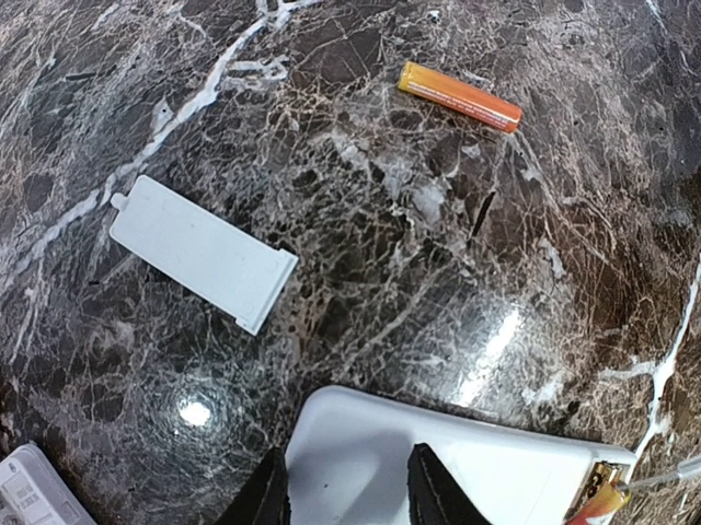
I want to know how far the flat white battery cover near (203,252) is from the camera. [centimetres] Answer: 11.1 cm.
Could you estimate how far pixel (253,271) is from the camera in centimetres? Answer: 11.1 cm.
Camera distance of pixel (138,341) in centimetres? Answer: 11.0 cm.
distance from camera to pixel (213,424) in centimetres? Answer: 10.9 cm.
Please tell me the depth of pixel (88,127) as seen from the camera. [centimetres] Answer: 11.3 cm.
